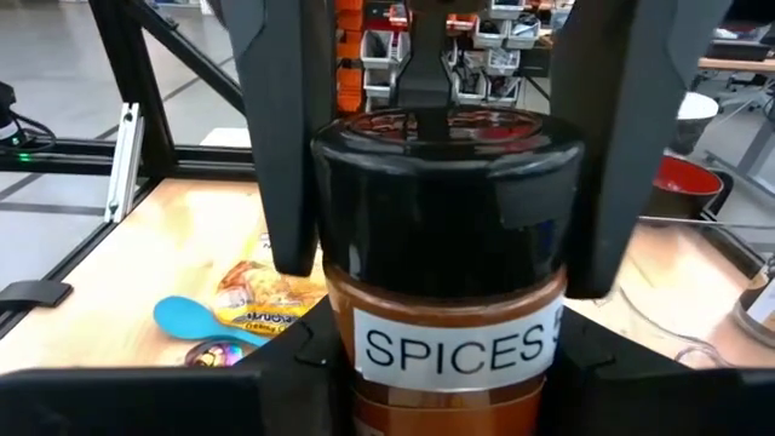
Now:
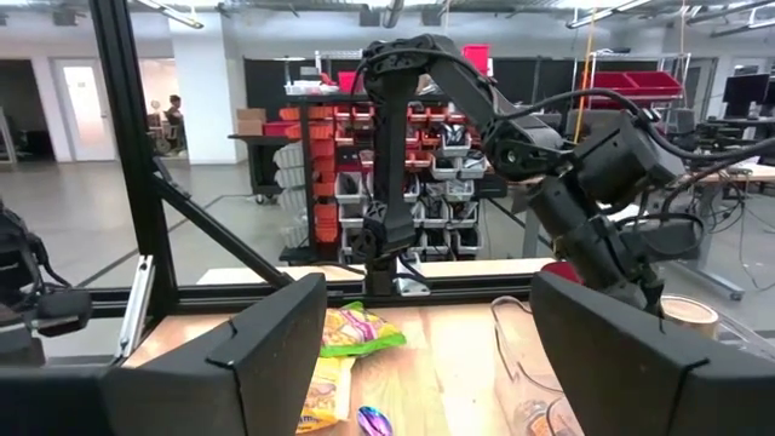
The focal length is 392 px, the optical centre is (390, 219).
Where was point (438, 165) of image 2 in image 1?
[482, 29]
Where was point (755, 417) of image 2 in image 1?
on the gripper
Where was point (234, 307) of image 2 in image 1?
[241, 174]
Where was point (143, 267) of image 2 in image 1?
[128, 117]
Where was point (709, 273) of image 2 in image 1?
[760, 180]
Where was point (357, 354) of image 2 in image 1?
hidden
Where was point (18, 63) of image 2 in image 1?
out of view
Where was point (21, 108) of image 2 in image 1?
out of view
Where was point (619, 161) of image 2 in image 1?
moved
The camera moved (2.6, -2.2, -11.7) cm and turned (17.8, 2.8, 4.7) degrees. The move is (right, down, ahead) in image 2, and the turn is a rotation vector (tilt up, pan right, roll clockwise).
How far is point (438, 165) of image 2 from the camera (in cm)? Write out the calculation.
Same point in image 1: (482, 29)
Lens distortion: small
With the camera's turn undone = (482, 29) rotated by (-17.8, -2.8, -4.7) degrees = (445, 159)
Parallax in x = 445 - 438 = 7 px, too small to triangulate
Estimated depth ~ 221.0 cm
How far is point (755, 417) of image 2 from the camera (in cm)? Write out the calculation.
Same point in image 1: it moves with the camera, so can't triangulate
Estimated depth ~ 4.8 cm
